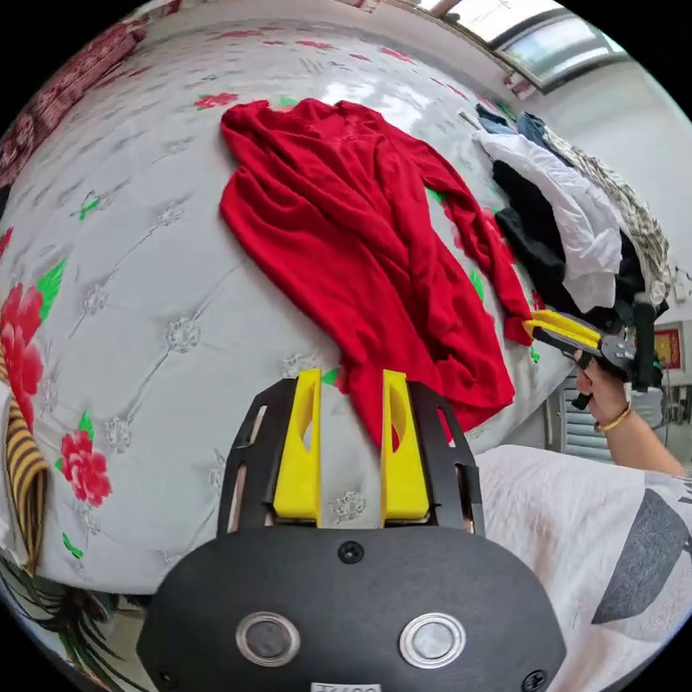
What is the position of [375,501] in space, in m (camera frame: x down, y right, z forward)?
(0.141, 0.026, 0.182)

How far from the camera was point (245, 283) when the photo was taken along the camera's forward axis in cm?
18.8

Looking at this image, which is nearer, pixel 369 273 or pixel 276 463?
pixel 276 463

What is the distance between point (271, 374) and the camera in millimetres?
181

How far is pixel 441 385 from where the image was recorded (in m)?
0.227

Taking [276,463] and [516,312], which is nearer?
[276,463]

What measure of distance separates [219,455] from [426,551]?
0.168m

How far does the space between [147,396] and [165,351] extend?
40mm

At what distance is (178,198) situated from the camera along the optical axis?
0.575ft

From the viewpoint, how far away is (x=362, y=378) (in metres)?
0.199

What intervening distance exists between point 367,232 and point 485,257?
0.199 metres

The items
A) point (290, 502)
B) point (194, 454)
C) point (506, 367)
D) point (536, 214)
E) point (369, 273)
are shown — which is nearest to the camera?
point (290, 502)

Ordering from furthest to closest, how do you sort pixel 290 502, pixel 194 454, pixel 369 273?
pixel 369 273 > pixel 194 454 > pixel 290 502

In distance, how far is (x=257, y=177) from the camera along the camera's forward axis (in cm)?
19.7

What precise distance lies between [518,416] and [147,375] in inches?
17.44

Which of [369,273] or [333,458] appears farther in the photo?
[369,273]

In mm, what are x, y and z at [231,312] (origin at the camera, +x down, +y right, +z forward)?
(-29, -94, 179)

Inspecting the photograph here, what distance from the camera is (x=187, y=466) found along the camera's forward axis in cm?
14.2

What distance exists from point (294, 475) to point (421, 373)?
0.599ft

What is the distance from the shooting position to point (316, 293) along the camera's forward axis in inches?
7.96

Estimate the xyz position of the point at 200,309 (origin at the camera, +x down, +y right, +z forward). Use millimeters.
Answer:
(-32, -120, 171)

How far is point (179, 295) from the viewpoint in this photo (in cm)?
16.6

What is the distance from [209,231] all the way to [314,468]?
220mm
